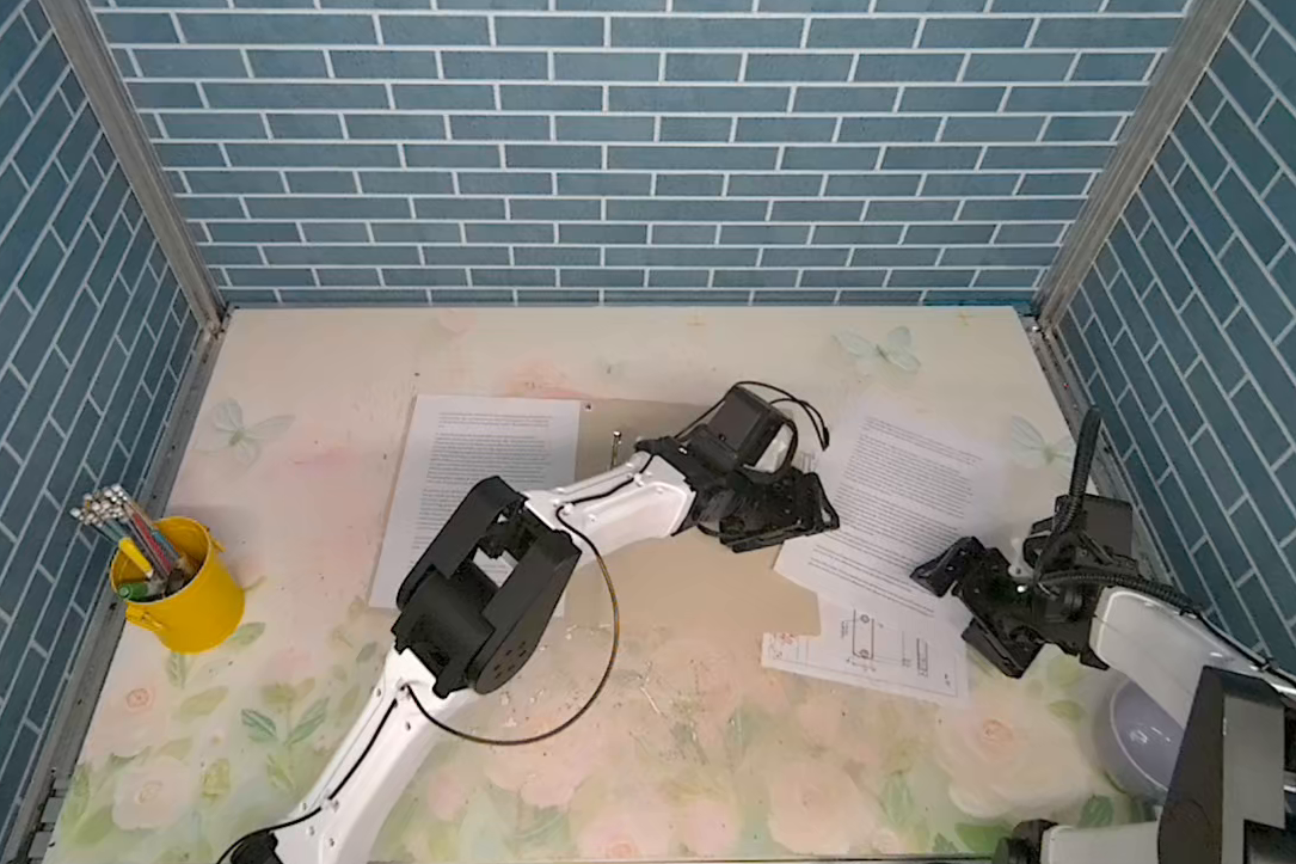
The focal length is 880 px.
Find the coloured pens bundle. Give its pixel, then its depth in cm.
(114, 508), 82.8 cm
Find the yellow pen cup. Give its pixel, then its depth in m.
(173, 577), 0.839 m
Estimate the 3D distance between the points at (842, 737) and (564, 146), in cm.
73.1
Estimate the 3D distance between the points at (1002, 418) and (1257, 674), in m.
0.654
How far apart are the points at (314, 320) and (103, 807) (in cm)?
64.9
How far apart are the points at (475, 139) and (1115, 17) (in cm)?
72.9
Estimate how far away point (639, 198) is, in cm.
114.0
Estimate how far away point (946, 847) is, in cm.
80.0
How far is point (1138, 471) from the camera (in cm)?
108.4
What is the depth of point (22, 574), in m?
0.861
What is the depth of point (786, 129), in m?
1.062
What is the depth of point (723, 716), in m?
0.879
